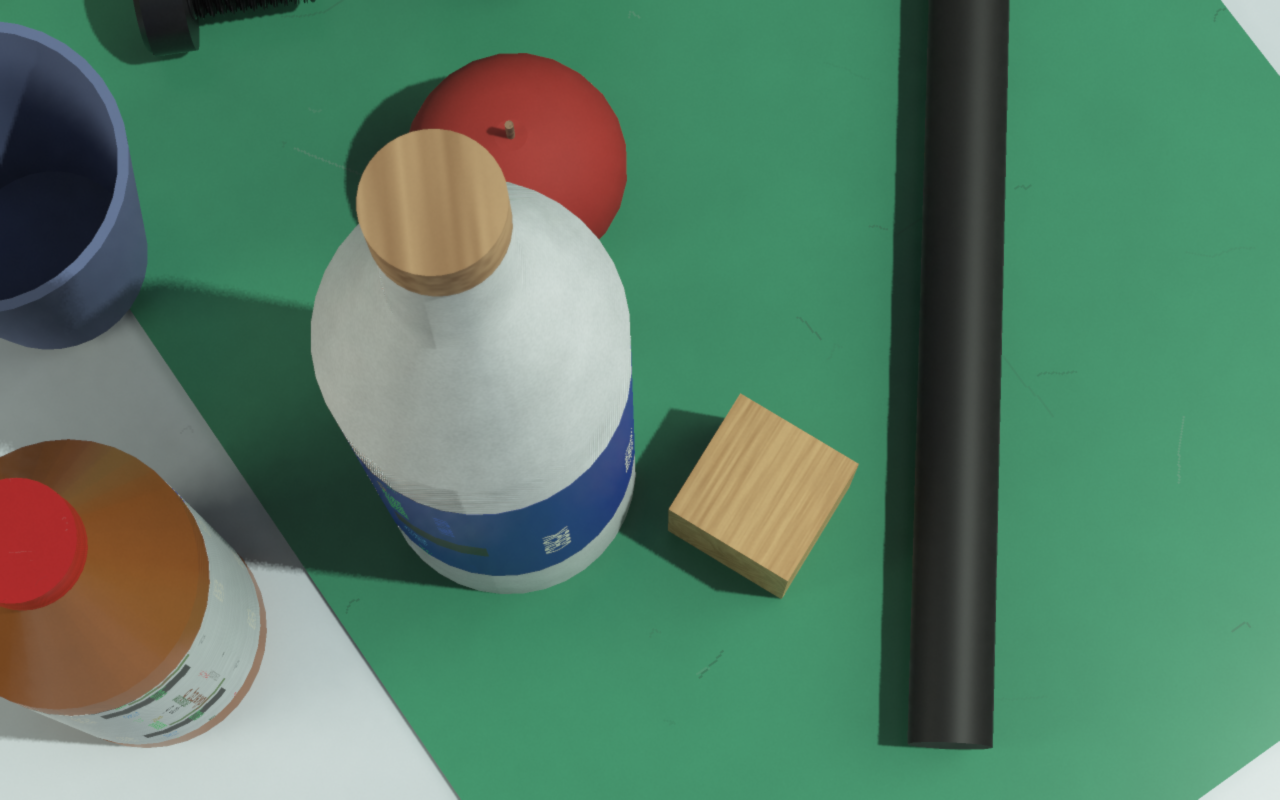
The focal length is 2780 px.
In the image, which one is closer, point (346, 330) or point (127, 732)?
point (346, 330)

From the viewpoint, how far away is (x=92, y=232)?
852 mm

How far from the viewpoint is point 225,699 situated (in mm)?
806

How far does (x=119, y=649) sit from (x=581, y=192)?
0.20m

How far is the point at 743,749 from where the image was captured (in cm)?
82.4

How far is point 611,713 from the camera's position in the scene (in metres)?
0.83

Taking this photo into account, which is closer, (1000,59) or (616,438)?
(616,438)

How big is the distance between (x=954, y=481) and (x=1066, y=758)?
0.09m

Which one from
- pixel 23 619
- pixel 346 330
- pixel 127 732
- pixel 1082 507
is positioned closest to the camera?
pixel 346 330

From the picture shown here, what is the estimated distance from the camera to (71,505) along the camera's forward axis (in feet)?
2.19

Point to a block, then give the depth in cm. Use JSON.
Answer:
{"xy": [760, 496], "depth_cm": 79.8}

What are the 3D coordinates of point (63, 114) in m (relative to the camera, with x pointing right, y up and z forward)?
(-0.168, 0.083, 0.811)

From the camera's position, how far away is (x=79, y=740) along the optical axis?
827 mm

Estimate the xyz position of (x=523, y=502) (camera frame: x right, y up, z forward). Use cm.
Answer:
(-2.9, -2.5, 67.9)

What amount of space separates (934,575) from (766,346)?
9.1 centimetres

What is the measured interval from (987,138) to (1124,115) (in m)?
0.05

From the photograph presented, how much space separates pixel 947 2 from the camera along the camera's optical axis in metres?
0.84

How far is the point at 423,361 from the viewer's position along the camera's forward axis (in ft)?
2.00
